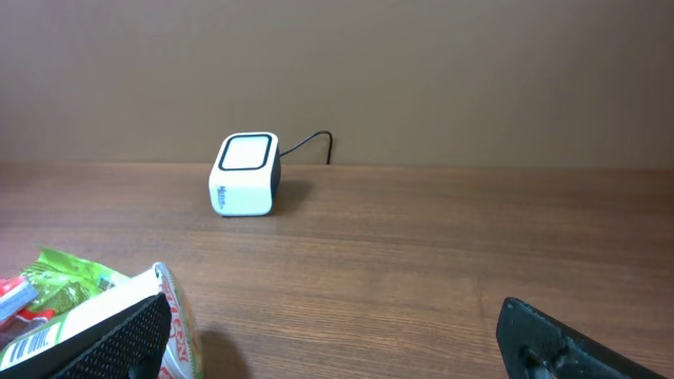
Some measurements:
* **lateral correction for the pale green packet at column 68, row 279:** left
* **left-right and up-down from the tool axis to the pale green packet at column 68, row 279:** left by 26.8 cm, then down by 15.4 cm
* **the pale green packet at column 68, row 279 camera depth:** 34.1 cm
